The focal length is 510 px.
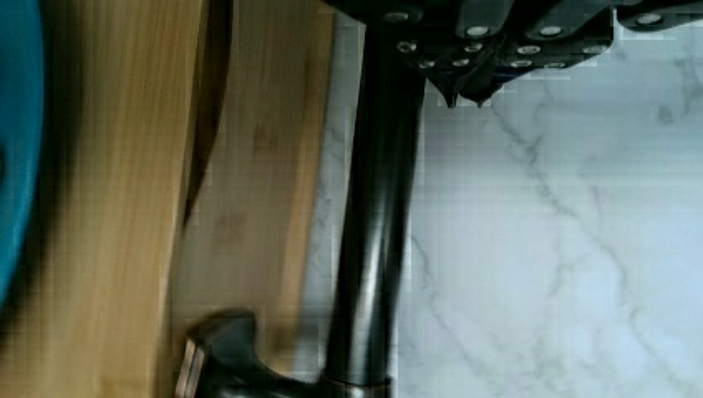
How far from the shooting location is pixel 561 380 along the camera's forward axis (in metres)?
0.220

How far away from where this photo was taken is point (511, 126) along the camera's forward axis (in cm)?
22.7

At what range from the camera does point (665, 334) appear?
21.2cm

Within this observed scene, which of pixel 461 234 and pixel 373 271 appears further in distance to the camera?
pixel 461 234

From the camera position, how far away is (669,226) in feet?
0.701

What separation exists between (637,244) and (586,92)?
68mm

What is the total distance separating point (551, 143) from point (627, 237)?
51 mm

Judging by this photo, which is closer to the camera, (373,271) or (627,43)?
(373,271)

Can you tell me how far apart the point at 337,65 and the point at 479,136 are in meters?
0.074

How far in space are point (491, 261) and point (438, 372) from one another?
56 mm

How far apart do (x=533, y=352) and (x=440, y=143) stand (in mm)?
100

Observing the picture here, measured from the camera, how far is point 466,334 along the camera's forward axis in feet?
0.754

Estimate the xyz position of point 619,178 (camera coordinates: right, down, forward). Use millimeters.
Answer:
(110, -6, 218)

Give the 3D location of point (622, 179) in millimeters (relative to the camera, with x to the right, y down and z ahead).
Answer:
(112, -6, 218)

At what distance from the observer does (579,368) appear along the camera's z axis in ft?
0.717

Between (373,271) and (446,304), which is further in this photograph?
(446,304)

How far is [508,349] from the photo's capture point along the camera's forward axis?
0.225 m

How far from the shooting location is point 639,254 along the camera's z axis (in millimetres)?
216

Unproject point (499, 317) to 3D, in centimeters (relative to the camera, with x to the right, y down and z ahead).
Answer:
(6.2, 5.5, 22.7)

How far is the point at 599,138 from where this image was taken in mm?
220
